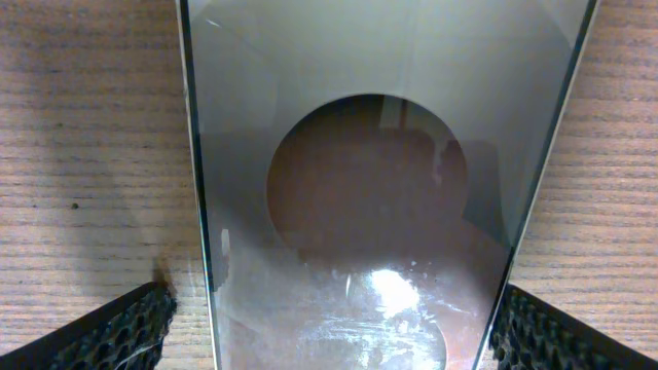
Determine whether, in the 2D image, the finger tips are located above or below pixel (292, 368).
above
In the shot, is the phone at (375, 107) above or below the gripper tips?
above
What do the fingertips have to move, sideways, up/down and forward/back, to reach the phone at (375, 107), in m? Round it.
right by 0.01, up by 0.06, forward by 0.00
